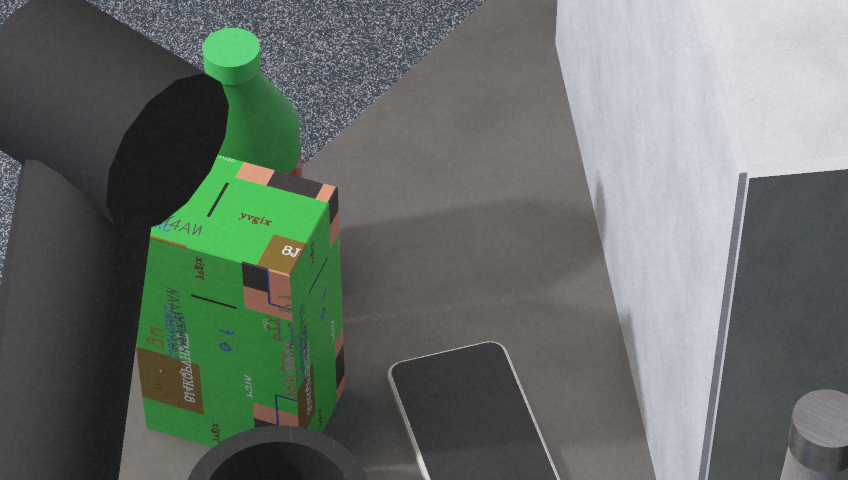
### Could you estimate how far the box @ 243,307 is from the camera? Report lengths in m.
1.29 m

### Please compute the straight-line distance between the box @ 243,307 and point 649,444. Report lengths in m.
0.25 m

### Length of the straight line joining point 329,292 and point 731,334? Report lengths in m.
0.26 m

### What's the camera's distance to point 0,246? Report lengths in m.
2.60 m

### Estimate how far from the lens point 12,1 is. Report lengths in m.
2.85 m

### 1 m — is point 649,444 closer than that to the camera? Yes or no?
No

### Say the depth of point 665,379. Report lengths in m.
1.32 m

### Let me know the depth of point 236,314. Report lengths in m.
1.30 m

